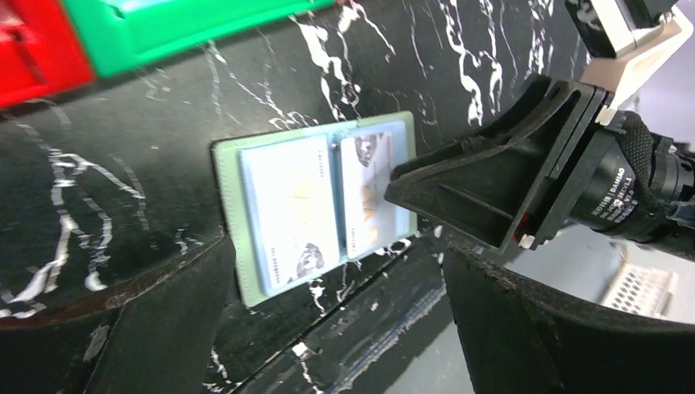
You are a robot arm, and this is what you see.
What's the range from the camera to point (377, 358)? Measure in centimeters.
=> approx. 32.2 cm
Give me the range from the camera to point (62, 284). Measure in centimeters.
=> approx. 16.7 cm
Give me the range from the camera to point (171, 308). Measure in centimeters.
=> approx. 9.4 cm
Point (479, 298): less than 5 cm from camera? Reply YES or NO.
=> NO
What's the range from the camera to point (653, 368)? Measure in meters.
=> approx. 0.051 m
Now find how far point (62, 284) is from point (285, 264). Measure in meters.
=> approx. 0.115 m
